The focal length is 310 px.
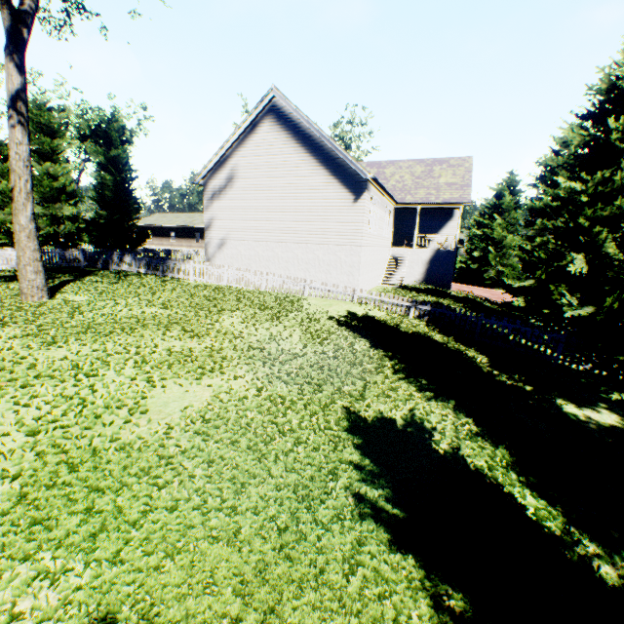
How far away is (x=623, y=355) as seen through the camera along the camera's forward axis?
297 inches

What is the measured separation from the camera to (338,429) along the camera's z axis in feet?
18.0

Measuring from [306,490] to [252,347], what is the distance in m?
4.68

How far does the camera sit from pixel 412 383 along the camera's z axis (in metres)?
7.66

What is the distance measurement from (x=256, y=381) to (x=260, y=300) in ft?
25.1

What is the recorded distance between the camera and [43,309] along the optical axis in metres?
10.3

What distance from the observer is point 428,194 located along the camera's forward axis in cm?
2422

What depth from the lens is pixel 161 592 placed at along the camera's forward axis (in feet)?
9.18

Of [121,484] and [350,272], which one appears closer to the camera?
[121,484]

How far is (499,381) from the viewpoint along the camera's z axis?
9.52 m

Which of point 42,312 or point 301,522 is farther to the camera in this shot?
point 42,312

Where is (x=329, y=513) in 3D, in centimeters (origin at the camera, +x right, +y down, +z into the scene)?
(21, 247, 382)

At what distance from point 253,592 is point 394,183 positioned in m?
27.9

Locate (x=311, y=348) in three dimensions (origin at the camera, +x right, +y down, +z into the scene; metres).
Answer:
(-0.01, 1.03, 8.76)

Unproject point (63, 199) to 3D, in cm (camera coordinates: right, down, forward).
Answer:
(-2229, -1012, 2803)

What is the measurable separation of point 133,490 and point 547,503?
5.99 m

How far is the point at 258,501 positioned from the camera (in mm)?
3811

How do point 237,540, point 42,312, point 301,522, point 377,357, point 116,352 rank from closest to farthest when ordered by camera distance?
point 237,540 → point 301,522 → point 116,352 → point 377,357 → point 42,312

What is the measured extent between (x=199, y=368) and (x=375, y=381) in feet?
13.4

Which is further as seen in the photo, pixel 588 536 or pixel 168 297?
pixel 168 297

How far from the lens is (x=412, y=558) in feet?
11.6

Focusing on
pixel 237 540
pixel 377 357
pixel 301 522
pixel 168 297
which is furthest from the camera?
pixel 168 297

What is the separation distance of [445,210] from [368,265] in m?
11.9
